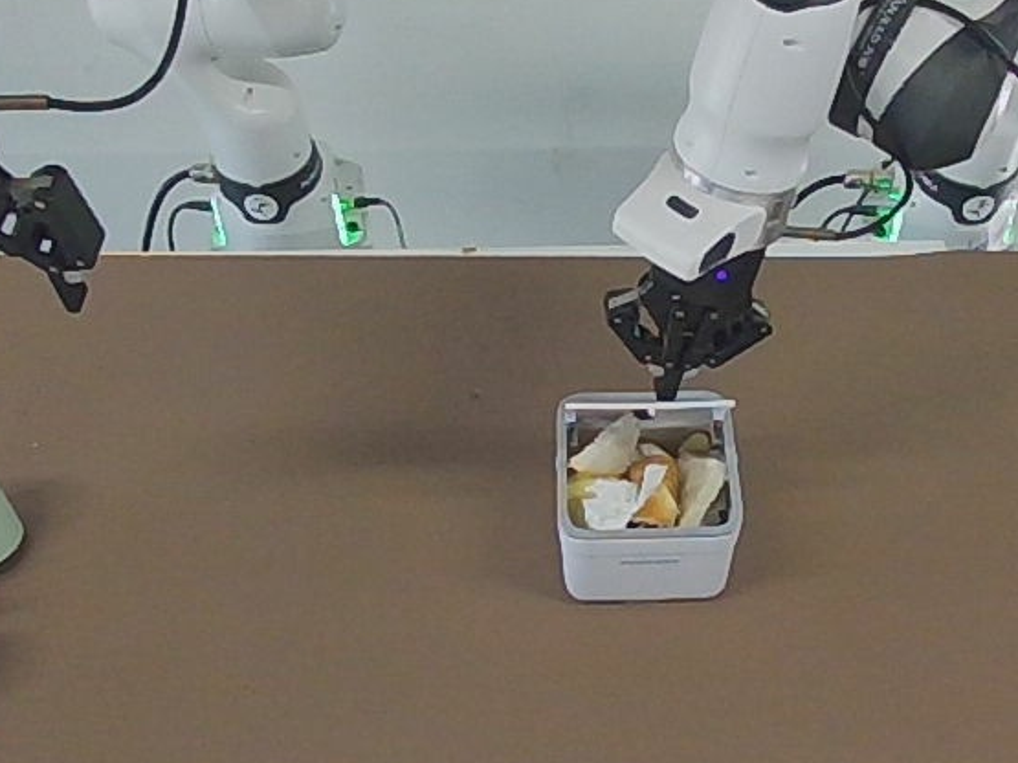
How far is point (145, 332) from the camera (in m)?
1.17
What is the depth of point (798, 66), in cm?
63.0
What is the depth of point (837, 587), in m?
1.01
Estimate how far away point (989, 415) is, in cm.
111.9
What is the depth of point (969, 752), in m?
0.92
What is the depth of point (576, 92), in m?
1.81
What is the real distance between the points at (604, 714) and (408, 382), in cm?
40.9
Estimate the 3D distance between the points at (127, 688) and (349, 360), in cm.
38.8
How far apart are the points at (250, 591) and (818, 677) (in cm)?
50.0
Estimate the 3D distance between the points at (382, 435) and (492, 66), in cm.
90.1
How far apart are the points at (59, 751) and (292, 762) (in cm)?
18.7
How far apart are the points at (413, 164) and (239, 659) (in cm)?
118.9
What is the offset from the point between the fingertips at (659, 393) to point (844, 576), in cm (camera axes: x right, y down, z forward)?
17.1, 15.7, 12.1
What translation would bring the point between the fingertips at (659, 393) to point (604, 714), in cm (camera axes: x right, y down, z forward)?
-4.4, 26.3, 3.6
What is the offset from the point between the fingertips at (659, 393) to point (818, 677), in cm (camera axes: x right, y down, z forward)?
13.7, 23.7, 5.9
